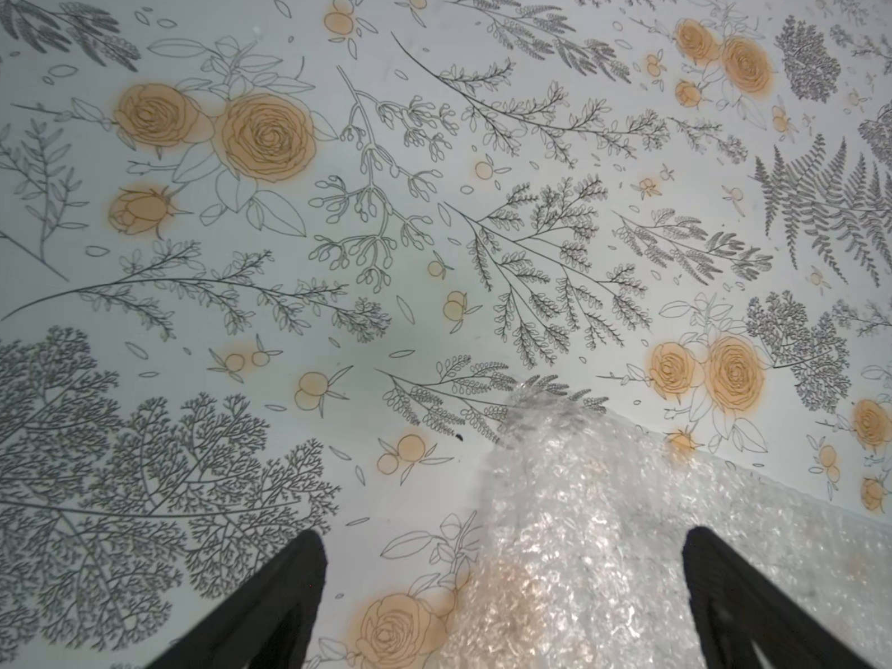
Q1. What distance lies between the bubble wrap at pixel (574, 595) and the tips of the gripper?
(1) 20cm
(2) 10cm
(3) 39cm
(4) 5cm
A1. 2

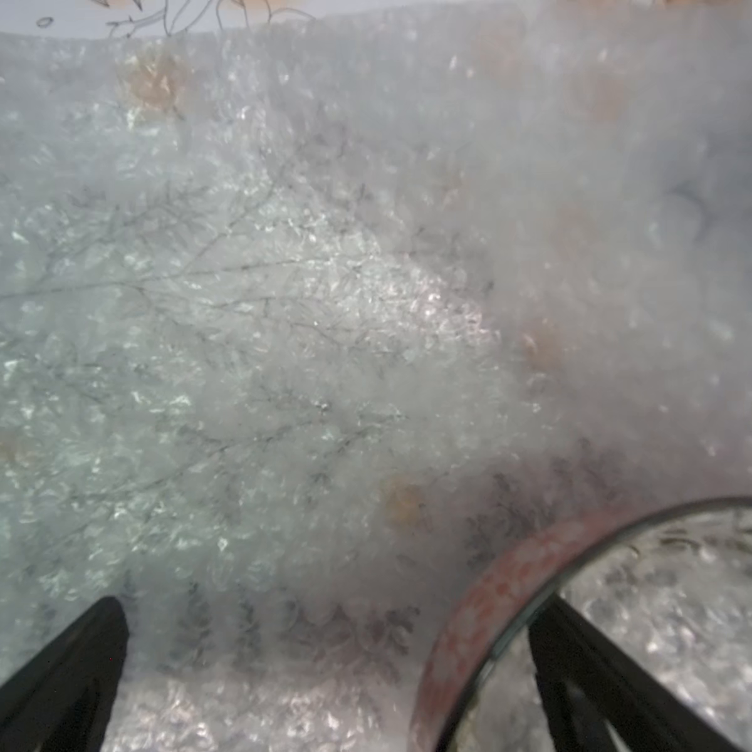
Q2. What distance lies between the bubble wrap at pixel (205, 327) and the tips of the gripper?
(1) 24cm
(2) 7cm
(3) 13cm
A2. 2

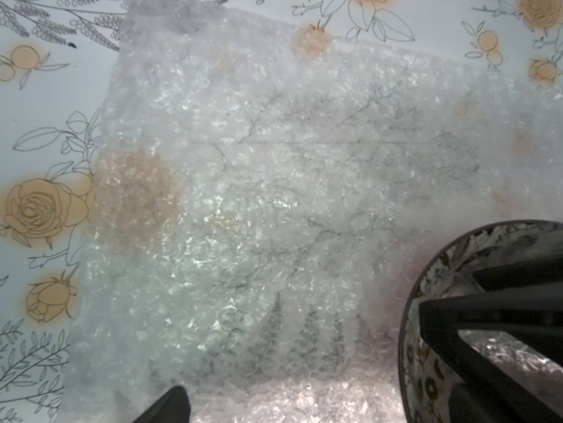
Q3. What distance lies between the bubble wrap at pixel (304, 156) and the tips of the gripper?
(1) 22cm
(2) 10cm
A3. 2

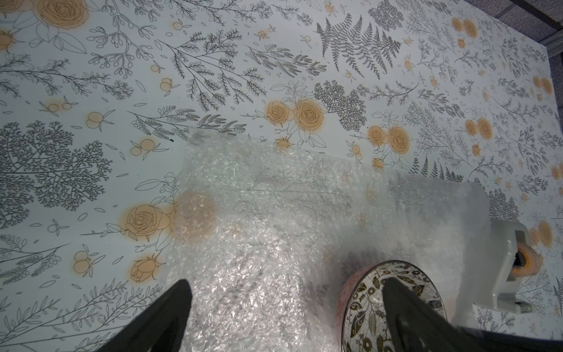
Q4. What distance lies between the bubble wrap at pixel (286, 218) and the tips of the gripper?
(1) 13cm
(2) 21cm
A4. 1

